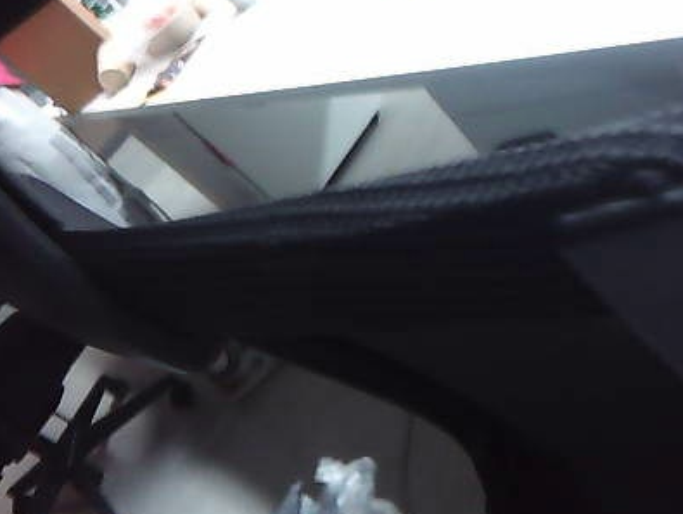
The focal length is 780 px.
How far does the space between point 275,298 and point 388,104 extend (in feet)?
9.531

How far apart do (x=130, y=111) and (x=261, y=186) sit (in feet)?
4.074

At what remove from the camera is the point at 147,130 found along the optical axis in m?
2.865

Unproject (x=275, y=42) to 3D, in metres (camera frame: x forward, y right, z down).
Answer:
(1.146, -0.097, -0.316)

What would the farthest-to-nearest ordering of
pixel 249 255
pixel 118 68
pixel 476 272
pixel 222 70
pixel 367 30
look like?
1. pixel 118 68
2. pixel 222 70
3. pixel 367 30
4. pixel 249 255
5. pixel 476 272

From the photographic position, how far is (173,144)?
9.281 feet

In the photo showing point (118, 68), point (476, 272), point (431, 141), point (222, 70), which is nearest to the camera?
point (476, 272)

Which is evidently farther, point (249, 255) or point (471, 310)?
point (249, 255)

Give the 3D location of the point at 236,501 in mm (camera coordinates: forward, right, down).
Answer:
(1785, -227, 527)

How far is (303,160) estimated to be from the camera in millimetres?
2816

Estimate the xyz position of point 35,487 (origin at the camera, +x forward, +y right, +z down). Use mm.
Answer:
(2161, -790, 591)

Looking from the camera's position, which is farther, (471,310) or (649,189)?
(471,310)

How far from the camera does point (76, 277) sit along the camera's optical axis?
0.641 feet

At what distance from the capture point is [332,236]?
13.7 centimetres

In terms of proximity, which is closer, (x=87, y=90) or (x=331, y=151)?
(x=87, y=90)

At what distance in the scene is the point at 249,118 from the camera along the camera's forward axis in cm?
266.7

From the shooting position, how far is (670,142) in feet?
0.322

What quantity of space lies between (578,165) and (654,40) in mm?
474

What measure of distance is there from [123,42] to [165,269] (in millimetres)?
1572

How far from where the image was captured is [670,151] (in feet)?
0.321

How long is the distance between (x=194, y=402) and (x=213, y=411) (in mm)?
113

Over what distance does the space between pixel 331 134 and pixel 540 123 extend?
172.7 cm

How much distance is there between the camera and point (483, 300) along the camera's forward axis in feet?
0.415
